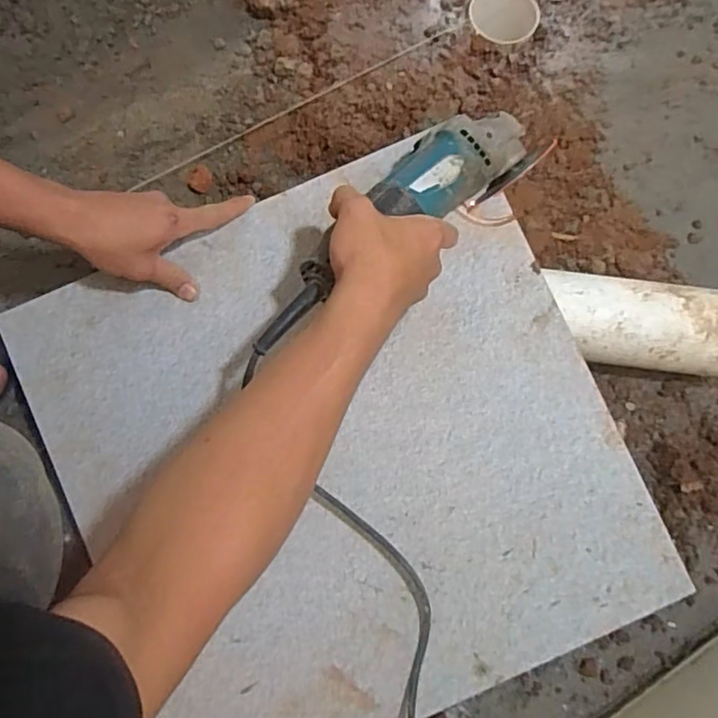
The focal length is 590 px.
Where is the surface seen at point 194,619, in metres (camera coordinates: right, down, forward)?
(-0.083, 0.130, 0.291)

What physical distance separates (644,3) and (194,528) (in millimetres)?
892

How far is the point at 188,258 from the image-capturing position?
1.812 feet

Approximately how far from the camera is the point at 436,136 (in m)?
0.52

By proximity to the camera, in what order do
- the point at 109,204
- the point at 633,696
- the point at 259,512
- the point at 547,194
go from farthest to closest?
the point at 547,194 > the point at 633,696 > the point at 109,204 > the point at 259,512

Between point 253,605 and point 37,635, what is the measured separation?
349 millimetres

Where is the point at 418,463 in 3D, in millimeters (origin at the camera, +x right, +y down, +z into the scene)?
(53, 97, 563)

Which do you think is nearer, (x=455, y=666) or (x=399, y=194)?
(x=399, y=194)

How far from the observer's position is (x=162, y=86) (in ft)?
2.32

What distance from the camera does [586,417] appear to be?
1.914 ft

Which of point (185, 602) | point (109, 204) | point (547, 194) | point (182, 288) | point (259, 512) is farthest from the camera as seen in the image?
point (547, 194)

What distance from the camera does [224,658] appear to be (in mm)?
532

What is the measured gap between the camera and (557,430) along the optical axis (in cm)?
57.9

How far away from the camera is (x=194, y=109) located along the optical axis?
2.310 ft

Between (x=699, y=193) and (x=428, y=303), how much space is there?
0.41 m

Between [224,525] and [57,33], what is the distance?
716 mm

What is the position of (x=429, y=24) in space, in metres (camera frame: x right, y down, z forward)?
(0.089, -0.434, 0.772)

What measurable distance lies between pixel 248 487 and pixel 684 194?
0.68m

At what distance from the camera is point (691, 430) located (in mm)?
687

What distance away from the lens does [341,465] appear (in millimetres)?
556

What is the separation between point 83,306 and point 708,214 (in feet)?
2.35

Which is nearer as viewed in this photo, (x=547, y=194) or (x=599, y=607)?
(x=599, y=607)
